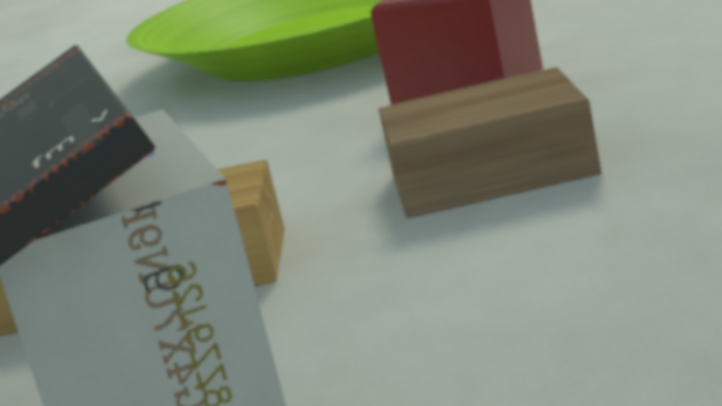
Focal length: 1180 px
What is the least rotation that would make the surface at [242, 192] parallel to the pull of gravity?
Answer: about 90 degrees
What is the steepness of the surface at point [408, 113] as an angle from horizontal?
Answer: about 0 degrees
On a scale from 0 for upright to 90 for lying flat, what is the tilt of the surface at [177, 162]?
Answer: about 90 degrees
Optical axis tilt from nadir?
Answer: about 69 degrees
